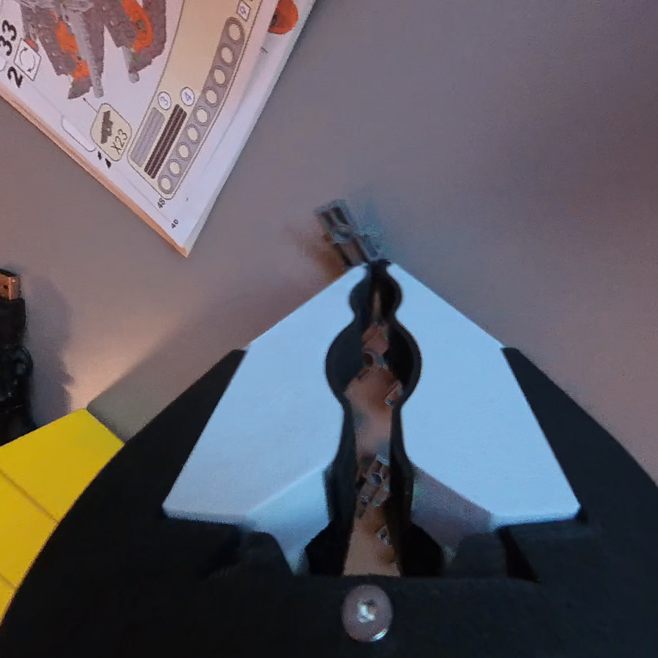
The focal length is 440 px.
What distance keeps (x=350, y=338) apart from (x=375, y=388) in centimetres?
8.1

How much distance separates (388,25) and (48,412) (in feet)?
0.910

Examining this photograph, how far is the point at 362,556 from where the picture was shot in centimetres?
22.1

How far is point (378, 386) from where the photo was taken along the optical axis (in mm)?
179

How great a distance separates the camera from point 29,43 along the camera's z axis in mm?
183

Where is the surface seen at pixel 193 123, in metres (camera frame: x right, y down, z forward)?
(-0.048, -0.076, 0.166)

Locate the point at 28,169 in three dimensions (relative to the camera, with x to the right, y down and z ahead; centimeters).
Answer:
(-13.2, -7.3, 21.3)

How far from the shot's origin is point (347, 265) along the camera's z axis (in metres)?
0.161

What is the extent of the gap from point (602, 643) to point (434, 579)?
19mm

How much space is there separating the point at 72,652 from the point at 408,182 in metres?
0.134

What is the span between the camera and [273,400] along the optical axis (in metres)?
0.086

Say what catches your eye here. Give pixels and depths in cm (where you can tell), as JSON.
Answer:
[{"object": "grey table", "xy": [650, 122], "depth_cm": 10.8}, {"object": "small grey track link", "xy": [347, 233], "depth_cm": 15.1}, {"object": "open instruction booklet", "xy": [112, 10], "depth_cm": 16.0}, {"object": "black USB cable", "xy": [5, 293]}]

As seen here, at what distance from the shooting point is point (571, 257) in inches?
5.09

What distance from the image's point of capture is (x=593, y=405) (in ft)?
0.473

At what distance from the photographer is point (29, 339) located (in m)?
0.263
